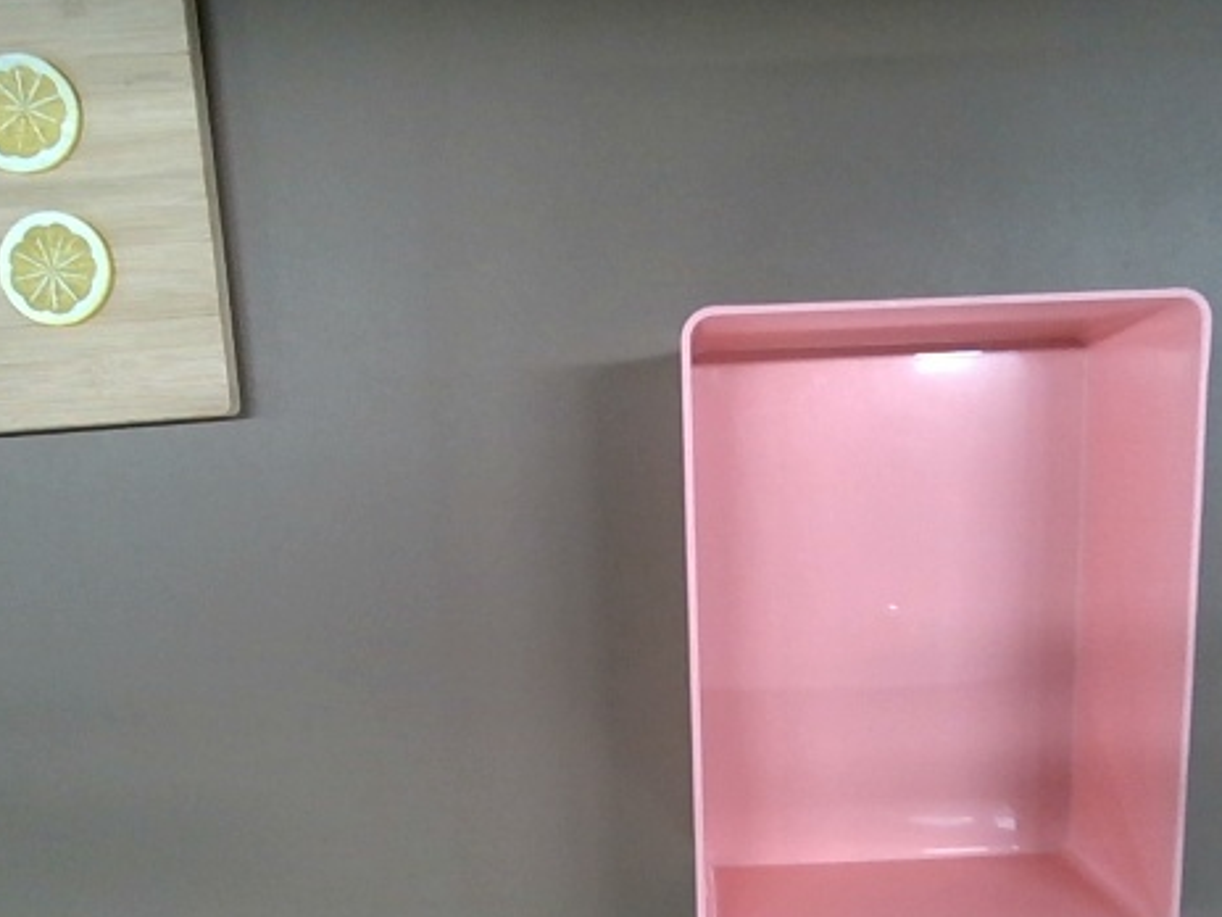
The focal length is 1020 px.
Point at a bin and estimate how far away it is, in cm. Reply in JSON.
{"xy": [941, 633], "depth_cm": 58.5}
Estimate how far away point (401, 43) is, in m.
0.54
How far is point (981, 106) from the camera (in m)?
0.54
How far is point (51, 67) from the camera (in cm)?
52.6
